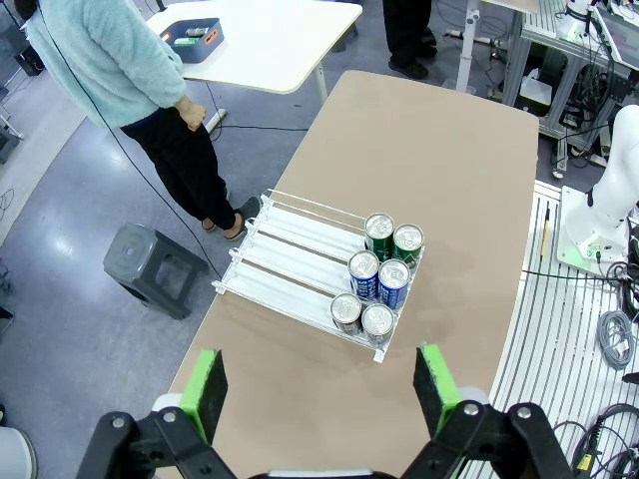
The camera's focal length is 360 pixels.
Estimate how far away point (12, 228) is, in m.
2.243
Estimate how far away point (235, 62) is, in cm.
114.4
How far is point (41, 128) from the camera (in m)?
2.815
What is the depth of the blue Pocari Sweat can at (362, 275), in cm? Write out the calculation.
True span ≈ 4.4 cm
Edges: (350, 275), (377, 275)
Apparent span = 377 - 350 = 27 px
Distance from the camera = focal length * true span / apparent span = 360 * 4.4 / 27 = 58.7 cm
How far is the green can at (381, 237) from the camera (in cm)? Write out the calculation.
True span ≈ 4.6 cm
Edges: (365, 237), (392, 237)
Apparent span = 392 - 365 = 27 px
Distance from the camera = focal length * true span / apparent span = 360 * 4.6 / 27 = 61.3 cm
